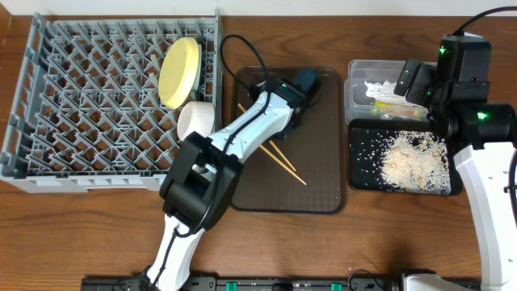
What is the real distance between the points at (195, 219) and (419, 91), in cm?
42.8
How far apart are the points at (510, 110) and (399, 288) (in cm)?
39.4
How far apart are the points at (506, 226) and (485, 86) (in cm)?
19.1
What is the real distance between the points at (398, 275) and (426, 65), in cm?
38.8
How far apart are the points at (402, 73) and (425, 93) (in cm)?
5.7
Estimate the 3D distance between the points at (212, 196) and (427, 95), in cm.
37.4
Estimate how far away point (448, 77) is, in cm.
51.3
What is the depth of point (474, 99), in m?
0.50
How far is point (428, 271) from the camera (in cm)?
69.5
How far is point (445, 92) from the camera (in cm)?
52.0
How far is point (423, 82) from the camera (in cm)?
62.3
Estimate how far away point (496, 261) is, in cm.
41.3
